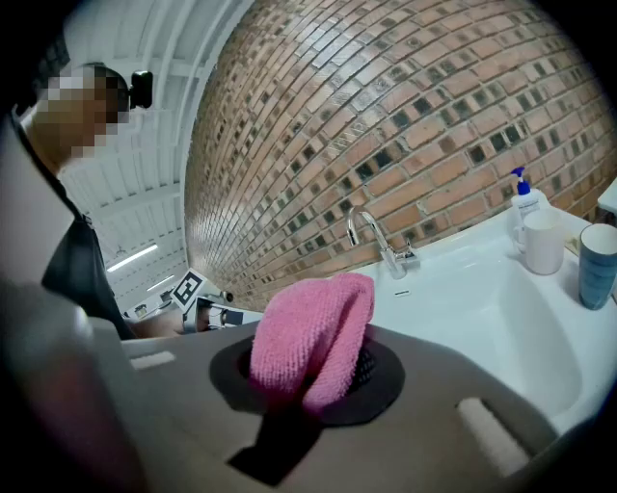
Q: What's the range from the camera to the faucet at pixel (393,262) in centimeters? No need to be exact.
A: I'd say 39 cm.
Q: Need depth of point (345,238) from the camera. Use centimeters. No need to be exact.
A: Point (345,238) sits about 54 cm away.
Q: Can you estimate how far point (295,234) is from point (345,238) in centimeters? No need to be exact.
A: Somewhere around 25 cm.
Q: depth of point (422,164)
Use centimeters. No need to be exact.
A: The depth is 31 cm.
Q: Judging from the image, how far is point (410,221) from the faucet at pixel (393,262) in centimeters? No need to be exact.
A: It's about 13 cm.
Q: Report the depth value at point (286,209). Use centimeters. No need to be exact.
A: Point (286,209) sits about 65 cm away.
